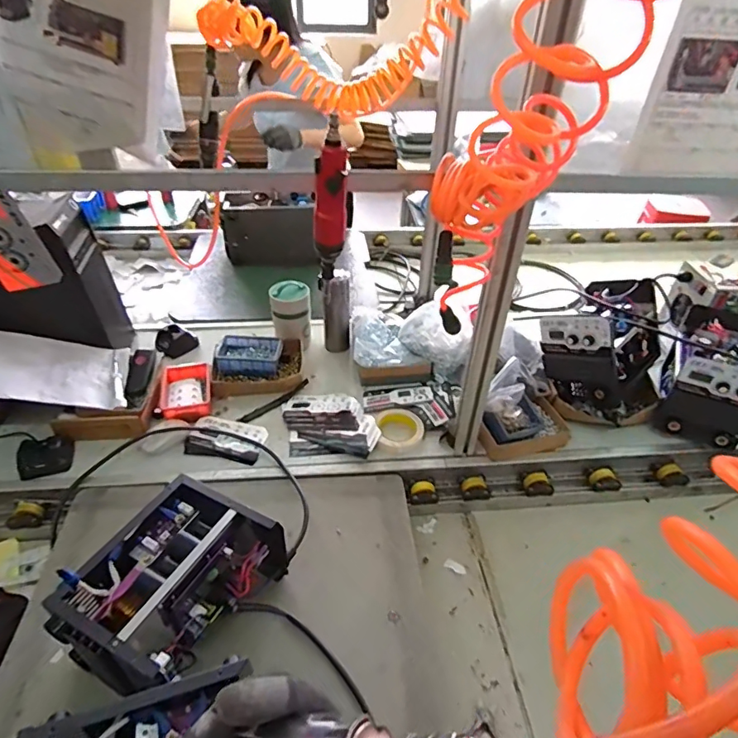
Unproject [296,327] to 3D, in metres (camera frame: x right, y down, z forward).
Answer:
(-0.175, -0.101, 1.181)

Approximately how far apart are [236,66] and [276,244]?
0.654 m

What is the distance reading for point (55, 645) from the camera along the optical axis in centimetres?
67.9

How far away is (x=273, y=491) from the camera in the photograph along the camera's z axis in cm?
89.2

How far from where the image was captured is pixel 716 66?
569 mm

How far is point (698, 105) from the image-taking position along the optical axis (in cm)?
59.4

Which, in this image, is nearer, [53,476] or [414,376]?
[53,476]

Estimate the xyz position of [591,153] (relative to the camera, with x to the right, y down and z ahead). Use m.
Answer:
(0.288, -0.278, 0.629)

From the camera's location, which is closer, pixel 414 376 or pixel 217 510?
pixel 217 510

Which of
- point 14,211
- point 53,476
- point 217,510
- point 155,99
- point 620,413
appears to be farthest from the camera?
point 620,413

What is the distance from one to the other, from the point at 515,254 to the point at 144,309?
1.163 metres

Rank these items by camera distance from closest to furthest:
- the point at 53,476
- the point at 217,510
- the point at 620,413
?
the point at 217,510 → the point at 53,476 → the point at 620,413

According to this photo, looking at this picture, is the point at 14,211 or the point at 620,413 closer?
the point at 14,211

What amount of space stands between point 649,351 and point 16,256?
45.80 inches

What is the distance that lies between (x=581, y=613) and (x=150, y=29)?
62.8 centimetres

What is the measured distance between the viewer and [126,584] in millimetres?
635

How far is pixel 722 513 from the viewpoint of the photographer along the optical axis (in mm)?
971

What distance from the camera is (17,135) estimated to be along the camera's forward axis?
548 millimetres

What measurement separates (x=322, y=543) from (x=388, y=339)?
1.673ft

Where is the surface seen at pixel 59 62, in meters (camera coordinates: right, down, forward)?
(-0.324, -0.322, 0.512)

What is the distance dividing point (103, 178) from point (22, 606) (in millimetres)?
657

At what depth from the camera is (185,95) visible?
960 millimetres

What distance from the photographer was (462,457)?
969 mm
